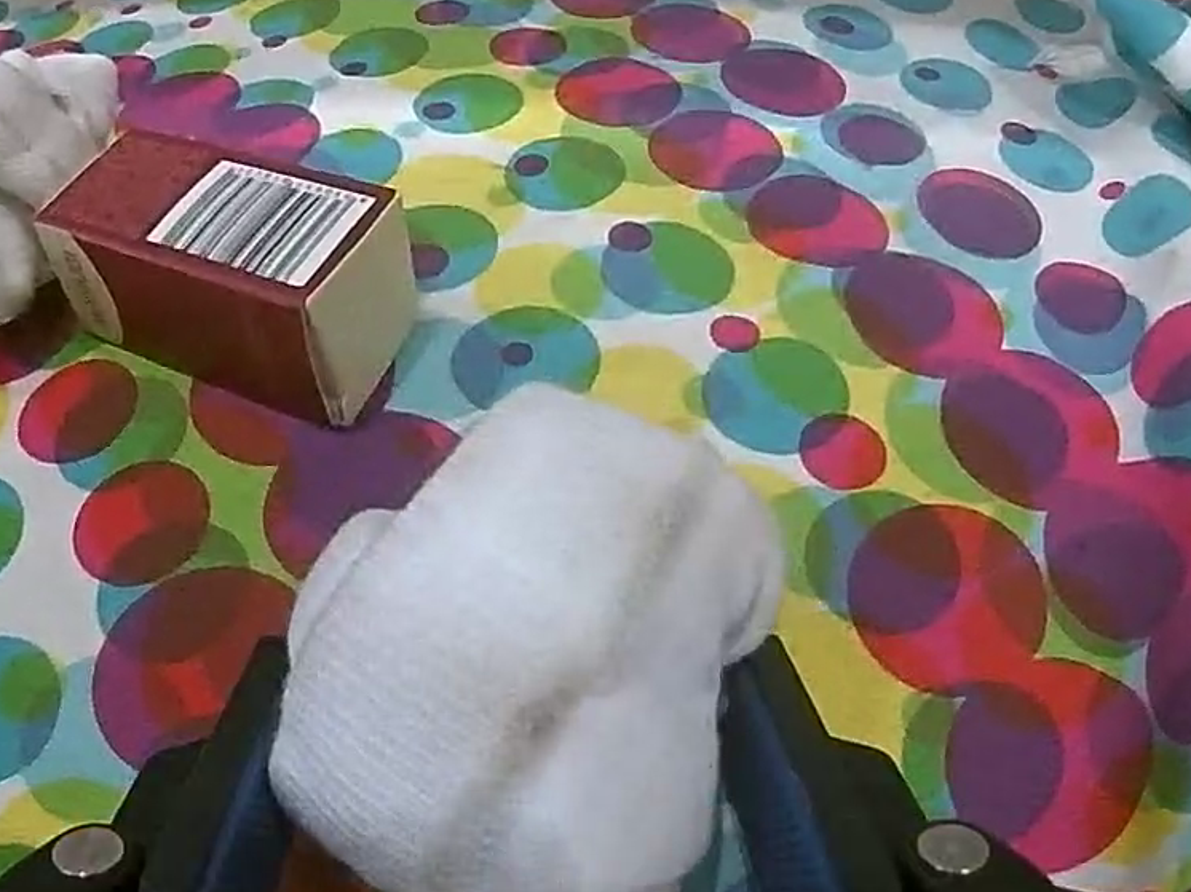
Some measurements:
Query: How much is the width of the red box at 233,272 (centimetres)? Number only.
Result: 3.7
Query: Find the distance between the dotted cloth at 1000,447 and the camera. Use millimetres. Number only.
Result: 149
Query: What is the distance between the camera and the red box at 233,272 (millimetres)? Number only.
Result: 140
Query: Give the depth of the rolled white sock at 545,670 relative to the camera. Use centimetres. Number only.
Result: 8.4
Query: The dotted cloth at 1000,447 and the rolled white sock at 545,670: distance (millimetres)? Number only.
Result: 103
